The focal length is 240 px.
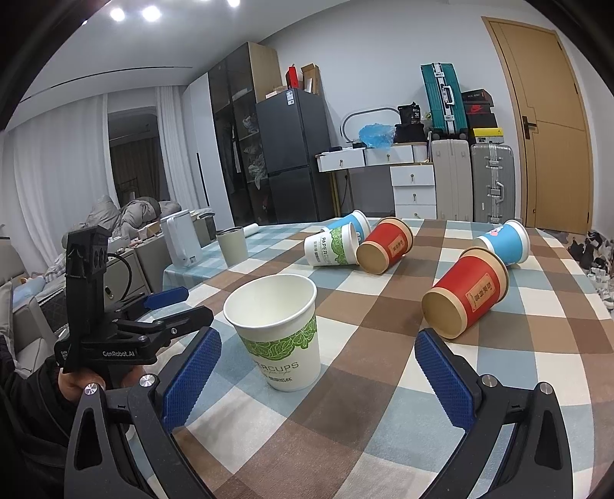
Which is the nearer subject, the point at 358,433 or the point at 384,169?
the point at 358,433

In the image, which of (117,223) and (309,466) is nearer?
(309,466)

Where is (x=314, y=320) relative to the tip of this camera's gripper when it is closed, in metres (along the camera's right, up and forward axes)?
(-0.003, -0.004, 0.041)

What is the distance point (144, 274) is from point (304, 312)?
1.133 m

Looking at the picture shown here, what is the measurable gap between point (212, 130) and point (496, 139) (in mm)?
3268

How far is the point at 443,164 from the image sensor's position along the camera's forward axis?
1464 millimetres

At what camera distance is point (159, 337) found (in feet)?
0.474

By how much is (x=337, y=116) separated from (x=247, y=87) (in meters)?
1.153

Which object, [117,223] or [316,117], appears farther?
[316,117]

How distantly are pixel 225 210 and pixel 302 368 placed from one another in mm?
3303

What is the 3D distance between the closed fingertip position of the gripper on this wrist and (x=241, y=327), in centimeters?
5.2

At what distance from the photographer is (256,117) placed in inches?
88.27

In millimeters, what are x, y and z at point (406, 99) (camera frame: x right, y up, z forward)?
(851, 1574, 1715)

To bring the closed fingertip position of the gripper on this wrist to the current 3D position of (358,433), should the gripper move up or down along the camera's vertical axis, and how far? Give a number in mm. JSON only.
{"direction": "down", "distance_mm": 81}

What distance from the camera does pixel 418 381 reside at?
16.3cm

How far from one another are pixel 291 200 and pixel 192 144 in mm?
2132

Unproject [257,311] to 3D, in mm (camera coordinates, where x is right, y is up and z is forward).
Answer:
(-51, -40, 194)

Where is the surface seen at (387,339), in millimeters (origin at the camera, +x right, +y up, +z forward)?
(70, -74, 219)

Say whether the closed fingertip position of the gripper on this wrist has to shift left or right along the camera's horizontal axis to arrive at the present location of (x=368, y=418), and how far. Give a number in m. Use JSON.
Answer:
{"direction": "right", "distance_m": 0.036}

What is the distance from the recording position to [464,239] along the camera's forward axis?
42.3cm

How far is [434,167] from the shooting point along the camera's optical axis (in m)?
1.517

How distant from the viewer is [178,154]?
2817 mm

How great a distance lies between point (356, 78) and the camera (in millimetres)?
1861

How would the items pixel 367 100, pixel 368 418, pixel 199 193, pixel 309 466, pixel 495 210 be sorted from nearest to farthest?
pixel 309 466 < pixel 368 418 < pixel 495 210 < pixel 367 100 < pixel 199 193

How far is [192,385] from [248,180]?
2926 millimetres

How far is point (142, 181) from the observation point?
11.109 feet

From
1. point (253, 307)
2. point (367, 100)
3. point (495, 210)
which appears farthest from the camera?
point (367, 100)
